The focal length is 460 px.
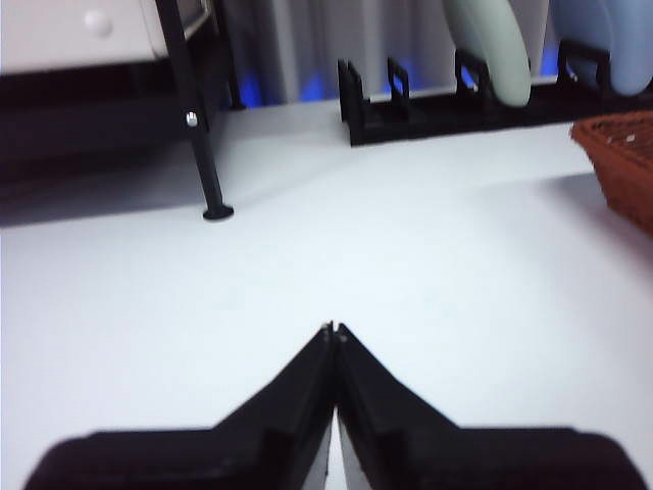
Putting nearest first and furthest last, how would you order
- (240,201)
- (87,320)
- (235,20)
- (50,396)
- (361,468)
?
1. (361,468)
2. (50,396)
3. (87,320)
4. (240,201)
5. (235,20)

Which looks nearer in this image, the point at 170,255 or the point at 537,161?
the point at 170,255

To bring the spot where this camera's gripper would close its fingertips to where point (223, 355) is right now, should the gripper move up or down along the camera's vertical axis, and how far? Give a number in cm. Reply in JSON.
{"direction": "down", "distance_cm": 3.9}

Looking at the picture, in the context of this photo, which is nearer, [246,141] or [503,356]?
[503,356]

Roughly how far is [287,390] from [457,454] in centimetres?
4.5

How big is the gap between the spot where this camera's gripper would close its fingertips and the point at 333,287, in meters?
0.20

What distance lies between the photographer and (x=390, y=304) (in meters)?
0.31

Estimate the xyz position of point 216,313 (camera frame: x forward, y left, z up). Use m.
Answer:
(0.312, 0.079, -0.046)

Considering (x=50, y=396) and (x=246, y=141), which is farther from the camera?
(x=246, y=141)

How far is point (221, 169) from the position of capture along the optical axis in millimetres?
525

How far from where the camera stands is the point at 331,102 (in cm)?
73.1

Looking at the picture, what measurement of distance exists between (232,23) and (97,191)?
358mm

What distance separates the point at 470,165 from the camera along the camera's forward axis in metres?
0.49

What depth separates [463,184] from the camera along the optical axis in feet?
1.48

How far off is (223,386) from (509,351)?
0.536ft

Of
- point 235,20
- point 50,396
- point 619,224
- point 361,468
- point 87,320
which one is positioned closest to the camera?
point 361,468

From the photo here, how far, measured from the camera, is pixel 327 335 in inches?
4.69

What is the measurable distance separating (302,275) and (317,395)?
0.25 meters

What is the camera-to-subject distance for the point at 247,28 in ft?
2.32

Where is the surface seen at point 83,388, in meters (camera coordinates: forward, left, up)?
(0.266, 0.144, -0.081)

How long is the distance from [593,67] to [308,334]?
0.52 m

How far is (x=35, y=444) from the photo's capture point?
0.777ft

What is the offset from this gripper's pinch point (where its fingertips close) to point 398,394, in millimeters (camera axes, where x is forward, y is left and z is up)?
(-43, -12, -2)

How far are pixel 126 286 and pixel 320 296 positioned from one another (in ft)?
0.49

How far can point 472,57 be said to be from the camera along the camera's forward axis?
561 millimetres

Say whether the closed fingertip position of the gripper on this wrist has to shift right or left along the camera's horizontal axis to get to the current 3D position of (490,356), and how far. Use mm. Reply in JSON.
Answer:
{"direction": "right", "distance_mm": 89}

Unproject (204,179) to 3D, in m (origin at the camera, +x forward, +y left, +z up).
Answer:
(0.405, 0.113, 0.058)
